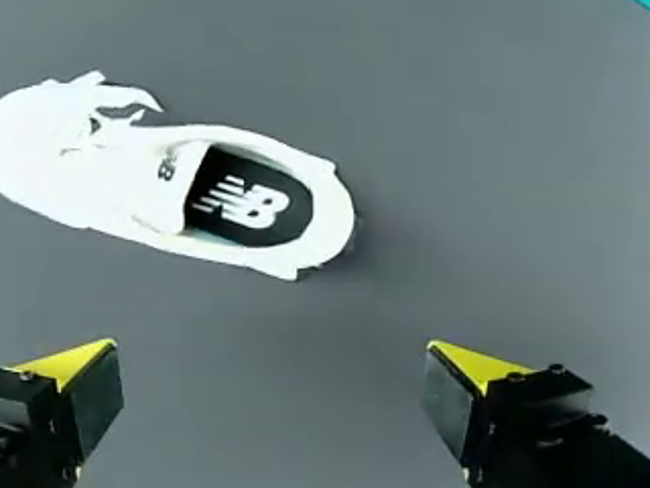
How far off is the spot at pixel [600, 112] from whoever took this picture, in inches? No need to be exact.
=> ~14 inches.
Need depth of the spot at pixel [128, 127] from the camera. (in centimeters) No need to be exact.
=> ~23 centimeters.
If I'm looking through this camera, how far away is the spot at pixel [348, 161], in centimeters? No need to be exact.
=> ~32 centimeters.
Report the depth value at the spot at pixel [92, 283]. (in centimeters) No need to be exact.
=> ~31 centimeters.
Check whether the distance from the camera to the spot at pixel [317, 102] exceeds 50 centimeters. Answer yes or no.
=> No.
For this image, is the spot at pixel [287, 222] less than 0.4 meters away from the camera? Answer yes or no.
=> Yes.
